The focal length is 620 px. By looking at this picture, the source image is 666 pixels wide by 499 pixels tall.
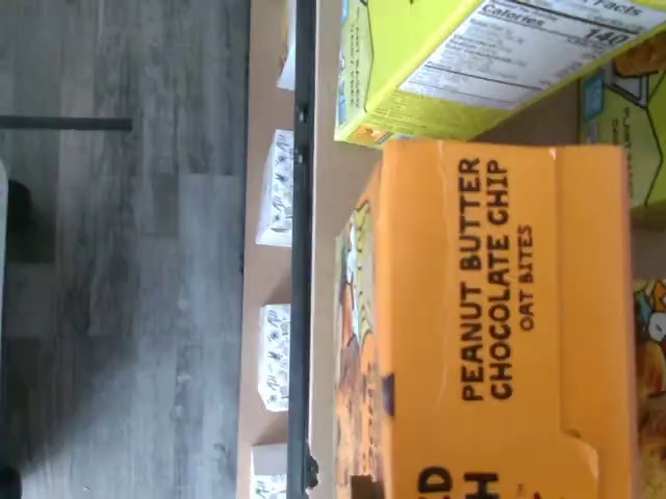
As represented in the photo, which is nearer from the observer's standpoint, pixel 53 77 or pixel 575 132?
pixel 575 132

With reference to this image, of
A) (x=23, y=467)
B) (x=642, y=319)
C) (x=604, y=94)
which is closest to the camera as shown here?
(x=642, y=319)

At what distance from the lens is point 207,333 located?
3.150 feet

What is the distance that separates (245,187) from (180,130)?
131 millimetres

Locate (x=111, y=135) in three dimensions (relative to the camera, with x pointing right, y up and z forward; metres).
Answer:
(-0.349, 0.190, 0.959)

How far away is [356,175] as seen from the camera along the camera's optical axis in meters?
0.275

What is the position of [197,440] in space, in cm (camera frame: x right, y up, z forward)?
(-21.6, -26.8, 94.0)

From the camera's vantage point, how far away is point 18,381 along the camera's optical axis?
0.903 m

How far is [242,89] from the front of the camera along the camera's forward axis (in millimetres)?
1006

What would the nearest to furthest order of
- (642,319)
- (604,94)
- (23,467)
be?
(642,319) < (604,94) < (23,467)

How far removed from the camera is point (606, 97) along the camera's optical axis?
271 mm

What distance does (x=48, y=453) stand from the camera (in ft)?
2.956

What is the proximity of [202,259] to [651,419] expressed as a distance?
0.810 meters

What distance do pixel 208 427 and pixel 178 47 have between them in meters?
0.591

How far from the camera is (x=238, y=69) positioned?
3.306ft

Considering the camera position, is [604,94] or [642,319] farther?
[604,94]

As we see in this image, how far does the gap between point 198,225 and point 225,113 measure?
183 mm

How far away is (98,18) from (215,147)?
10.38 inches

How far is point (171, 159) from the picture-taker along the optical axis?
0.973 m

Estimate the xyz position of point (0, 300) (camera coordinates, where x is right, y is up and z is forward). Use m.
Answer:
(-0.395, -0.046, 0.731)

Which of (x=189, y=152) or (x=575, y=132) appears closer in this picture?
(x=575, y=132)

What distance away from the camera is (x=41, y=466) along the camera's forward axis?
0.898m

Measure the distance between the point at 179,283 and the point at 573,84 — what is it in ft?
2.504
